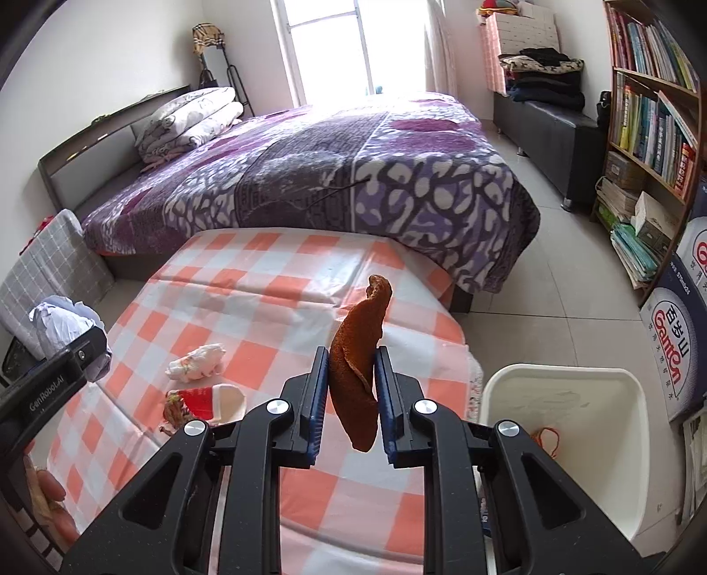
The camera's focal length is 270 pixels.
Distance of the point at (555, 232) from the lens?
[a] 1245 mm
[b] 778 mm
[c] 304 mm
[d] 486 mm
b

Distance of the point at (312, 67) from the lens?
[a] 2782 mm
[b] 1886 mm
b

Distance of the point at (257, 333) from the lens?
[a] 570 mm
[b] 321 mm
b

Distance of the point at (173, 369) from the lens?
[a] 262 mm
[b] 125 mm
a

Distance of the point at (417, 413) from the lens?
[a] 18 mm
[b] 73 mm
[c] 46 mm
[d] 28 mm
b

